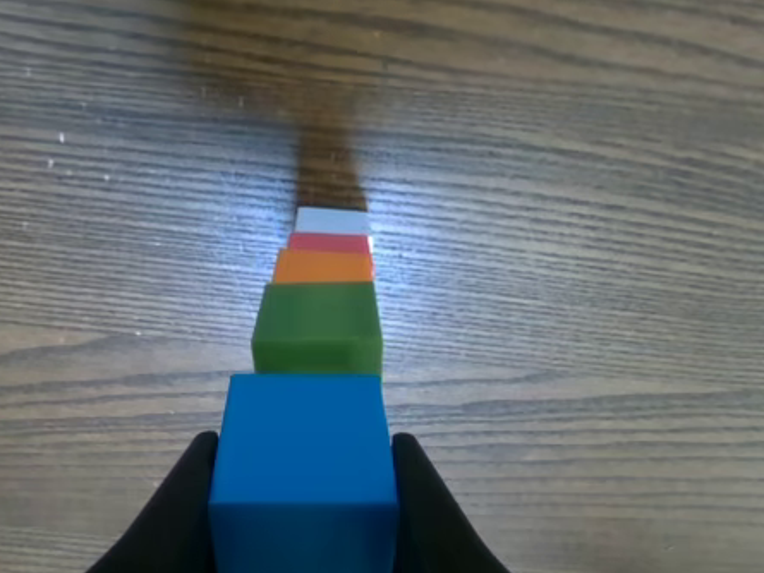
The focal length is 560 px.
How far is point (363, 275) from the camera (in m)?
0.136
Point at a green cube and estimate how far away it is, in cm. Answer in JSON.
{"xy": [316, 330], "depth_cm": 11.3}
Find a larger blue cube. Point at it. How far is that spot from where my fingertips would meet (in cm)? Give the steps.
Where the fingertips would meet: pixel (302, 466), depth ≈ 9.9 cm
Larger blue cube: pixel (301, 500), depth ≈ 7.4 cm
Forward = object depth - fingertip depth = 7.4 - 9.9 = -2.5 cm
Right of the fingertips ≈ 0.0 cm
Down from the fingertips ≈ -0.3 cm
Distance = √(forward² + right² + down²) = √((-2.5)² + 0.0² + (-0.3)²) = 2.5 cm
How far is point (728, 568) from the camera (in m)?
0.277
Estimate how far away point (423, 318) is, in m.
0.223
